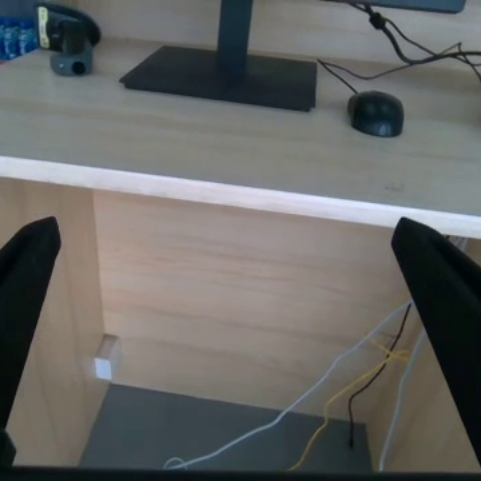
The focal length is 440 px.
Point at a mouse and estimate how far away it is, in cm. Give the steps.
Location: (374, 107)
Edge pixels: (349, 114), (402, 114)
Span in pixels = 402 - 349 = 53 px
Actual span: about 5.0 cm
Distance from the camera = focal length * actual span / span in pixels = 440 * 5.0 / 53 = 41.5 cm
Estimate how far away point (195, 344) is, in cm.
107.6
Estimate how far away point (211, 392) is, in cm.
118.1
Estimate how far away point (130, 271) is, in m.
0.965
